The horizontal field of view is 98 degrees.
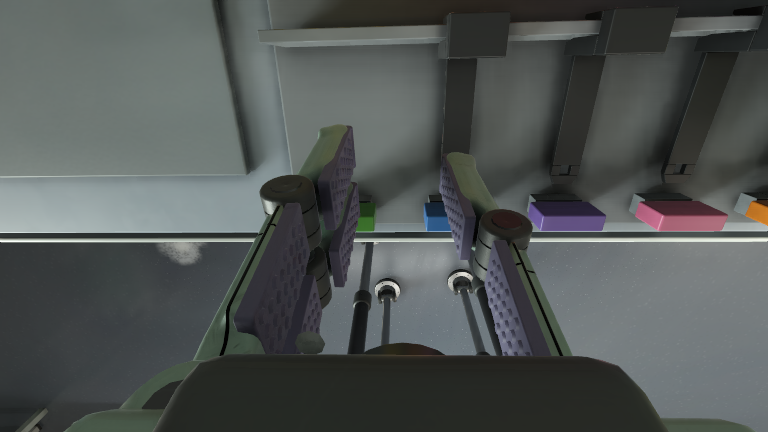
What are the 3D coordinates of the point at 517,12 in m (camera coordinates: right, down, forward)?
(0.079, -0.121, 0.199)

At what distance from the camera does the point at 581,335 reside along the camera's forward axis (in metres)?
1.32

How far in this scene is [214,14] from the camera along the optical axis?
0.670ft

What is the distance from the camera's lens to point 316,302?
4.07 inches

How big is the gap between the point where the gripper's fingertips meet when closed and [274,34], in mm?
109

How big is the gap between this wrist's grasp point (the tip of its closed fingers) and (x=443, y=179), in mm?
20

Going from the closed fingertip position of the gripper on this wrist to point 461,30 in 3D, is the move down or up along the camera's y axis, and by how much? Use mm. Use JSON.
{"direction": "up", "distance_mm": 78}

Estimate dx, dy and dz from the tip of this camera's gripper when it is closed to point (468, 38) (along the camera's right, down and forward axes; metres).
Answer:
(0.034, -0.075, 0.025)

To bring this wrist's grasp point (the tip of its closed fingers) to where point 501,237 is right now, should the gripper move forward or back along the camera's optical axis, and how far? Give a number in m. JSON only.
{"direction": "back", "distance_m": 0.039}

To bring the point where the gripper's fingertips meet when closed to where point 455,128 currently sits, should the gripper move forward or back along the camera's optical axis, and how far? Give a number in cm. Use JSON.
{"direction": "forward", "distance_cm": 8.3}

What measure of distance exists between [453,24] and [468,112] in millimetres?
63

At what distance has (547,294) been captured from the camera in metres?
1.25

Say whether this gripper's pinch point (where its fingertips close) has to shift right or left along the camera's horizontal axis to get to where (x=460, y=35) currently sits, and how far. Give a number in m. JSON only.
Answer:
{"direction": "right", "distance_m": 0.030}

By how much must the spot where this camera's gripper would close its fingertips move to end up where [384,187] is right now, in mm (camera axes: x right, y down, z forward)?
(-5, -12, 115)

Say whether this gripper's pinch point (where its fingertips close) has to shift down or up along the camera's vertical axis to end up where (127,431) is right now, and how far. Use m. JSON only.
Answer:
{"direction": "down", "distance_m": 0.034}

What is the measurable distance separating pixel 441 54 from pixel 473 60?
0.03 metres

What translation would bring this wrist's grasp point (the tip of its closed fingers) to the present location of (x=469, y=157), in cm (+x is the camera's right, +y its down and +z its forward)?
(2.9, -1.5, 0.3)

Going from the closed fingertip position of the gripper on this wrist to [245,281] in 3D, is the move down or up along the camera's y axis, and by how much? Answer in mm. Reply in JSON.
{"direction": "down", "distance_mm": 21}

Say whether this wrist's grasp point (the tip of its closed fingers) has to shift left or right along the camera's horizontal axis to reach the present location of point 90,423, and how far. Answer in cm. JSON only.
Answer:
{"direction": "left", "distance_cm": 4.1}
